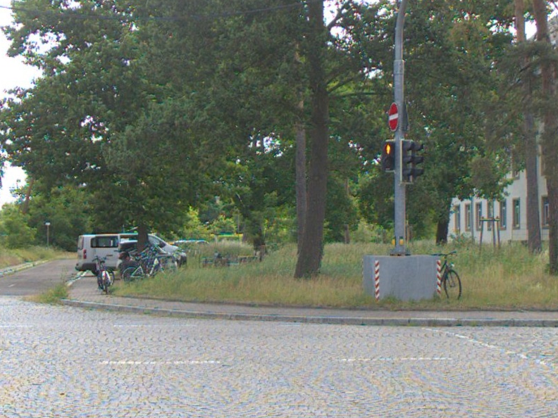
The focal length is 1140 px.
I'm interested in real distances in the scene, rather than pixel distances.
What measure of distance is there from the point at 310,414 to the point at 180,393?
1.81 m

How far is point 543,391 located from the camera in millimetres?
11623

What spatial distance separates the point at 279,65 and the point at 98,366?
18276 mm

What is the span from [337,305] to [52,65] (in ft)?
70.6

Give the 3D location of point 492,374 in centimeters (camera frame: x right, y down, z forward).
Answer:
(241, 179, 1302)

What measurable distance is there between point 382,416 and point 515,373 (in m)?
3.59

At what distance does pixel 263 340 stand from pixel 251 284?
12891mm

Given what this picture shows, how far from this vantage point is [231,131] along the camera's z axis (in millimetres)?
28326

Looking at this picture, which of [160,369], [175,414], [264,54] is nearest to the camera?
[175,414]

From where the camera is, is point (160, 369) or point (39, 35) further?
point (39, 35)

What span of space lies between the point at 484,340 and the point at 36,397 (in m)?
8.12

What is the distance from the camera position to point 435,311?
77.3 ft

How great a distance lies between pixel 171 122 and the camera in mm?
27860

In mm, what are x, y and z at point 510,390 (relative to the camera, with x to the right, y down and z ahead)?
(2350, 1761, 11718)

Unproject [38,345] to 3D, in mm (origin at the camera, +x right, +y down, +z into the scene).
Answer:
(-3434, 1854, 16018)

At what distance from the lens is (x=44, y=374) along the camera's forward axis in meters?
12.7

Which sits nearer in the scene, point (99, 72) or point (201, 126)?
point (201, 126)

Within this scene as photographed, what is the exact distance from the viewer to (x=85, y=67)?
4171cm

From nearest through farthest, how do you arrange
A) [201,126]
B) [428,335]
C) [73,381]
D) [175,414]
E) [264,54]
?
[175,414] < [73,381] < [428,335] < [201,126] < [264,54]

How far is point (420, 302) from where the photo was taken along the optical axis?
953 inches

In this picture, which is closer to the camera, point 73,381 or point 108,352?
point 73,381

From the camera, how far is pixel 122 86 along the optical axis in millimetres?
41845

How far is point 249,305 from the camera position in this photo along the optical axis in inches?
1012
